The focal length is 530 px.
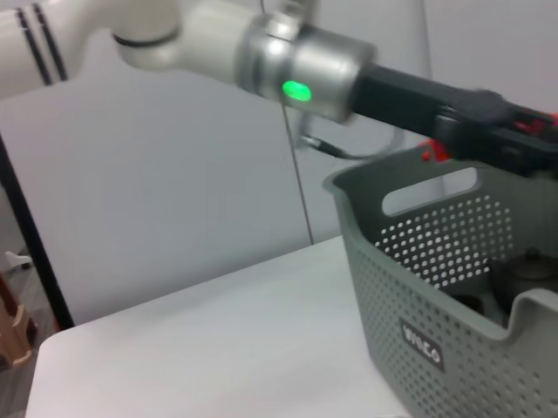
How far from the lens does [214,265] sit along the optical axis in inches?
33.11

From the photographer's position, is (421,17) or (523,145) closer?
(523,145)

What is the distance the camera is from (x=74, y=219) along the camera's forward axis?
768 millimetres

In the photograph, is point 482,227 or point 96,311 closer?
point 482,227

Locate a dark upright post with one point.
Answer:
(40, 258)

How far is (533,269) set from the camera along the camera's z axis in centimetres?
53.9

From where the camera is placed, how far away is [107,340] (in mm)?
701

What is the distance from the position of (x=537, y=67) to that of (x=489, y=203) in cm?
19.5

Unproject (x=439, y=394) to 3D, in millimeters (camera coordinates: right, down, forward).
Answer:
(109, 128, 375)

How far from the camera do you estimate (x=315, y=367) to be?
54.4cm

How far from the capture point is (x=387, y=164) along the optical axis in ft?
1.715

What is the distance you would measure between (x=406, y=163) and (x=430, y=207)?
0.185 ft

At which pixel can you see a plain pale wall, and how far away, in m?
(173, 173), 0.782 m

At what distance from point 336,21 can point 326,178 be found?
0.375 m

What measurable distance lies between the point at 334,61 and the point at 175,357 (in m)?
0.405

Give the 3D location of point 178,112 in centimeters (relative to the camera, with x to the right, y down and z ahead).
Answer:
(-15.1, -14.2, 75.6)

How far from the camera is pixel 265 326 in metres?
0.641

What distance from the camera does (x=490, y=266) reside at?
576 mm

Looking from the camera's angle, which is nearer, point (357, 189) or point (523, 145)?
point (523, 145)
